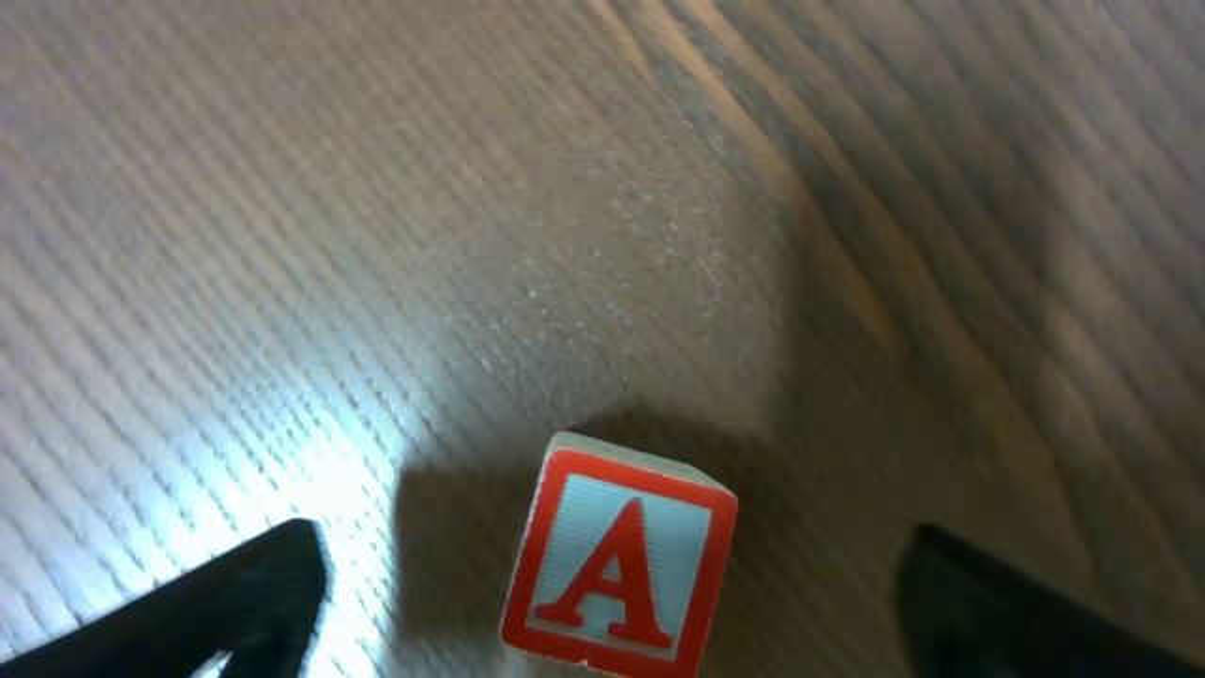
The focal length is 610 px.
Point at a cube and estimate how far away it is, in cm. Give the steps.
Position in the image: (612, 596)
Opposite edges: (523, 535), (718, 585)
Apparent size = sqrt((718 - 523)^2 + (585 - 535)^2) = 201 px
Actual size: about 3.0 cm
Distance from the camera = focal length * actual size / apparent size = 610 * 3.0 / 201 = 9.1 cm
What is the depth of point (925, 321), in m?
0.128
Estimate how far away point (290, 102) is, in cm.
12.3
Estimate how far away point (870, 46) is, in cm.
13.3
